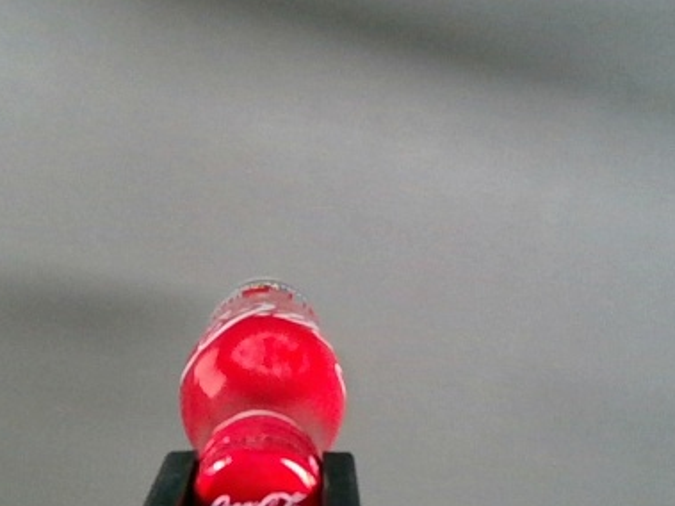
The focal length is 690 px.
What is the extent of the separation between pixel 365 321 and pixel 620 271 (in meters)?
0.254

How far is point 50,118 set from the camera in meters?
0.608

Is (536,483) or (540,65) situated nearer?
(540,65)

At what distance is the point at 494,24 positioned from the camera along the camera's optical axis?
636mm

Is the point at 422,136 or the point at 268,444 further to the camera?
the point at 422,136

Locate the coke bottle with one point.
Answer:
[262, 385]

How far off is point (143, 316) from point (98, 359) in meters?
0.061

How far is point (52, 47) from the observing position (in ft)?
1.964

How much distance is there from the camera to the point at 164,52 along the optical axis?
0.610m

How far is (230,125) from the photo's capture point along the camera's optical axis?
62.6 cm

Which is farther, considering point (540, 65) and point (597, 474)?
point (597, 474)

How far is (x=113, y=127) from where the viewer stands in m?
0.615

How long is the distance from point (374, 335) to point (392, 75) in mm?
246

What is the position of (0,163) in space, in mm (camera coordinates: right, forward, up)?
(-309, 609, 83)

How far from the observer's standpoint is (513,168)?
2.162ft

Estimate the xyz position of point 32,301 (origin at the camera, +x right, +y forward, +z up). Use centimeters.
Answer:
(-28.9, 63.2, -4.6)

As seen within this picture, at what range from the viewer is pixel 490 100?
2.121ft

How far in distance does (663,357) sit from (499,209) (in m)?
0.230
